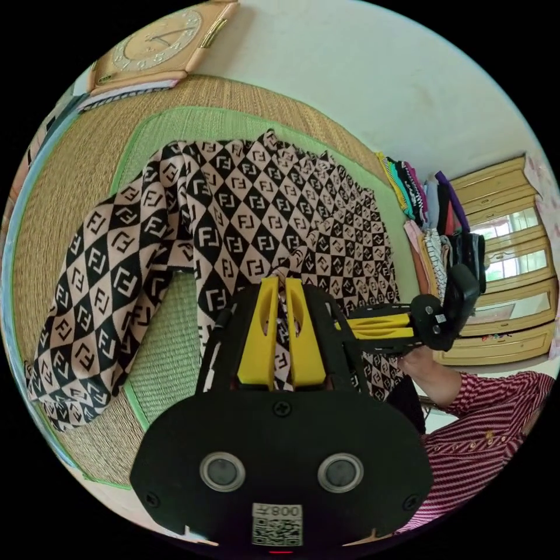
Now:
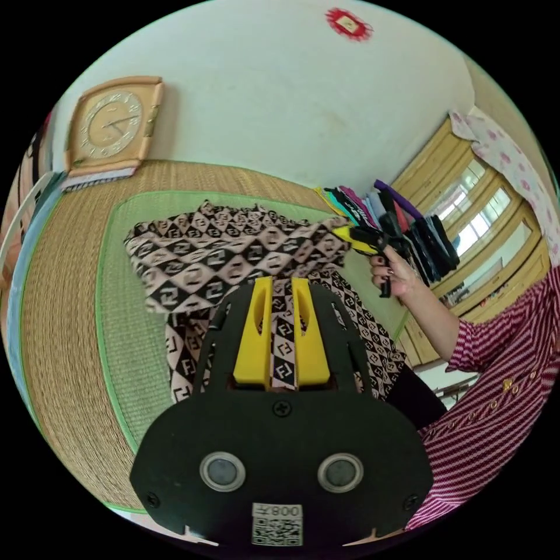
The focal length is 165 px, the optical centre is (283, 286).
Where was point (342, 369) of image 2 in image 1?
on the gripper
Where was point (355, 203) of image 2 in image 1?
[415, 186]
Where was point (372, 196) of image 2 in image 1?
[431, 185]
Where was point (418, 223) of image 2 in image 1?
[464, 234]
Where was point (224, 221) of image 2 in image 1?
[288, 163]
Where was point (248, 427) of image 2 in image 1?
on the gripper
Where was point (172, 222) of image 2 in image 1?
[223, 147]
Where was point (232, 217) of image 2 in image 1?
[298, 159]
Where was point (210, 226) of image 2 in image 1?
[270, 163]
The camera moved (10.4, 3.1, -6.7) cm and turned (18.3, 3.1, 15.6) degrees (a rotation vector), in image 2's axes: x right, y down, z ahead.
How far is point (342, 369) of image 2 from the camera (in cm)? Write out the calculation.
In image 1: it moves with the camera, so can't triangulate
Estimated depth ≈ 6.5 cm
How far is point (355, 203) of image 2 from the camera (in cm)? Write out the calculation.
In image 1: (415, 186)
Lens distortion: too large to triangulate
Estimated depth ≈ 88.9 cm
